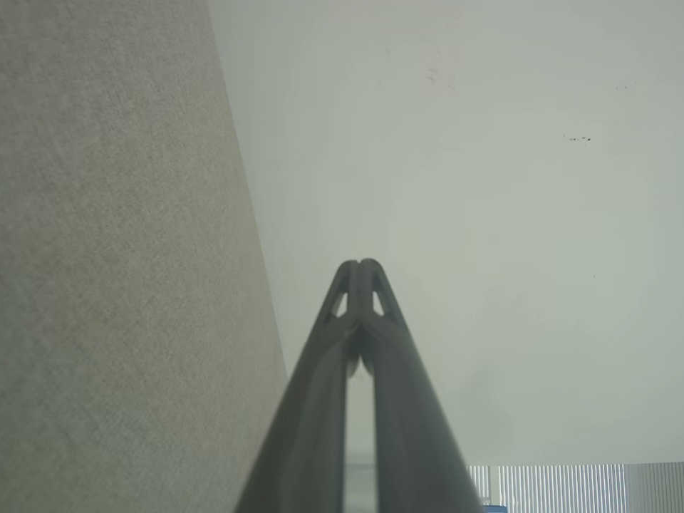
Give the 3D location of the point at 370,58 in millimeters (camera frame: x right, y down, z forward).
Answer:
(40, -281, 481)

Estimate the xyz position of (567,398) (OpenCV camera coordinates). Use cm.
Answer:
(57.4, 36.5, 84.4)

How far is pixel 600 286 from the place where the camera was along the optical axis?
2.238ft

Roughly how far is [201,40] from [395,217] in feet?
1.387

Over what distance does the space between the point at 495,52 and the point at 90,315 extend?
1.781 ft

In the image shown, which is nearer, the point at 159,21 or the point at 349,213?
the point at 159,21

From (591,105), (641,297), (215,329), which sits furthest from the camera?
(641,297)

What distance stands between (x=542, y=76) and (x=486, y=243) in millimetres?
296

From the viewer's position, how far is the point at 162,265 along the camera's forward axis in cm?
23.2

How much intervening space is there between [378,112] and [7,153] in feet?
1.527

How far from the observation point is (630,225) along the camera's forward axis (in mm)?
595

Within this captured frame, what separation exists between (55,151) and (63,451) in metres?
0.137

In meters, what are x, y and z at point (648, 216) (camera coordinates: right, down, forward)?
(0.562, -0.073, 0.581)

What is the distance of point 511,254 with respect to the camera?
2.150ft

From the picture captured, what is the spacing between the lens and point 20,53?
0.449ft

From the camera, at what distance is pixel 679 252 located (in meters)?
0.616

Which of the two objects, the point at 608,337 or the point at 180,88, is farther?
the point at 608,337

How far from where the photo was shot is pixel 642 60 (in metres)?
0.439

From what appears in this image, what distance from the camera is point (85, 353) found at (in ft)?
0.580

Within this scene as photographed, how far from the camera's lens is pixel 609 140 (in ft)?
1.680

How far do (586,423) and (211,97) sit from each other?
110.7cm

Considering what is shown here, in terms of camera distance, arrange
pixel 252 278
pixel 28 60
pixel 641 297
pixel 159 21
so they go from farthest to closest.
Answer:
pixel 641 297 → pixel 252 278 → pixel 159 21 → pixel 28 60

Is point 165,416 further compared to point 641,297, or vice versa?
point 641,297
